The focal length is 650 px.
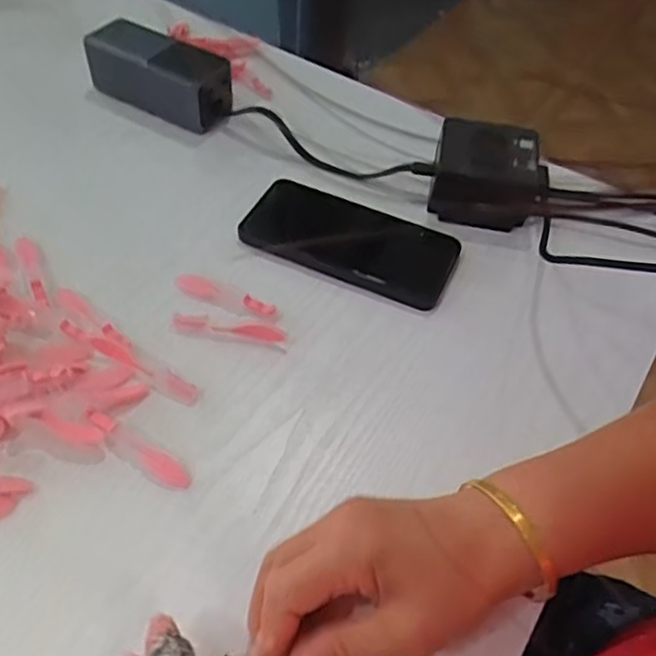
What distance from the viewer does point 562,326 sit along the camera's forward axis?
463 millimetres

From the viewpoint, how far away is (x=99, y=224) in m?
0.487

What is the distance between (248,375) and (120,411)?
81 mm

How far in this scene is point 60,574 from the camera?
1.087 feet

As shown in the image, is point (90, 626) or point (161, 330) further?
point (161, 330)

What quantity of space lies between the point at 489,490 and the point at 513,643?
0.080 metres

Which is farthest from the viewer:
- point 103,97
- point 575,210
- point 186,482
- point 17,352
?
point 103,97

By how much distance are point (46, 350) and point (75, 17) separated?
0.441 meters

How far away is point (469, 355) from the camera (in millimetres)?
440

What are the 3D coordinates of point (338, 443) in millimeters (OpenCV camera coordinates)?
(6, 69, 392)

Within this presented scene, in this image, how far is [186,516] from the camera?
355mm

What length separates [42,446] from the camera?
374 millimetres

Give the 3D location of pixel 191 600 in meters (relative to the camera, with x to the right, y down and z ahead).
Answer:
(-0.068, 0.136, 0.326)

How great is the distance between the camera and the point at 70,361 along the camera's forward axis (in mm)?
413

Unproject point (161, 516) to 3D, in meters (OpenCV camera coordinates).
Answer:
(-0.090, 0.102, 0.354)

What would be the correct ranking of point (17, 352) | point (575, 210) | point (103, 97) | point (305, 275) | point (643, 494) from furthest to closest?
1. point (103, 97)
2. point (575, 210)
3. point (305, 275)
4. point (17, 352)
5. point (643, 494)

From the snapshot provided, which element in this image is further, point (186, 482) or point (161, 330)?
point (161, 330)

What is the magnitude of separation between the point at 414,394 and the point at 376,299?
85mm

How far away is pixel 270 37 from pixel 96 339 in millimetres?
1408

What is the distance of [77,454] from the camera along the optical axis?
0.374m

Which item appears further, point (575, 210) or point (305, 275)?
point (575, 210)

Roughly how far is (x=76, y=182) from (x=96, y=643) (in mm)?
345

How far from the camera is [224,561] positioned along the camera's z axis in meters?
0.341
